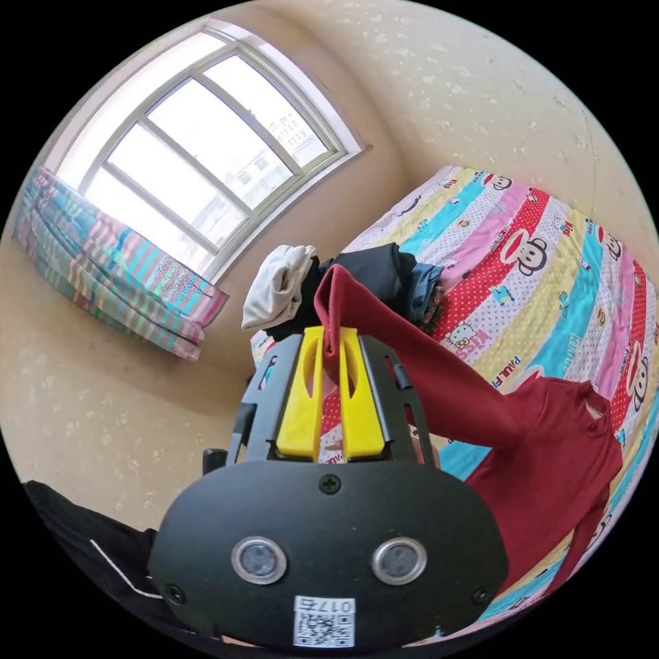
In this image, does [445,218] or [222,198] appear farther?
[222,198]

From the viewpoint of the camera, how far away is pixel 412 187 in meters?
1.118

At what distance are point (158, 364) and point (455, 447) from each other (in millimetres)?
1627

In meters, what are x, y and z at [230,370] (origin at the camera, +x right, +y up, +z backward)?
(-0.927, -0.319, -1.639)

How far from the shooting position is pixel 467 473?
31.9 centimetres

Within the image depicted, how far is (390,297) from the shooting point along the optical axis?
0.478 meters

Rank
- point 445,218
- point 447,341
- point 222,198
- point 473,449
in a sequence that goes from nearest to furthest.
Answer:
point 473,449, point 447,341, point 445,218, point 222,198

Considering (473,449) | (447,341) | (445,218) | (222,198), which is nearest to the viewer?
(473,449)

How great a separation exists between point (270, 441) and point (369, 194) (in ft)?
4.849

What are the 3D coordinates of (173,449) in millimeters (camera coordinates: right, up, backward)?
(-887, -639, -753)

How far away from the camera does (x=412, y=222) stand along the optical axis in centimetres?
75.1

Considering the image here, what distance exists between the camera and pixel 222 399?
138.8 cm

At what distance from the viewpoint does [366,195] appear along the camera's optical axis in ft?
3.614

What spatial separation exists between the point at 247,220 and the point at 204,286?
525 millimetres

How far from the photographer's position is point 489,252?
0.501 meters

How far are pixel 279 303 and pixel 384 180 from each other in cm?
122.5

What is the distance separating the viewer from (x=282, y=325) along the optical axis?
1.972ft

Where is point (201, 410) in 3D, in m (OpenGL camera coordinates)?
(-0.921, -0.534, -1.133)

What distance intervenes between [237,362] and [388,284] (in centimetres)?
155.9

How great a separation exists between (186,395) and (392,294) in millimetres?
1423

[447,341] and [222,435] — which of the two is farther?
[222,435]

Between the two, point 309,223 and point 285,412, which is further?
point 309,223

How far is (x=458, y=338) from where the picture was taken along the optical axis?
18.59 inches
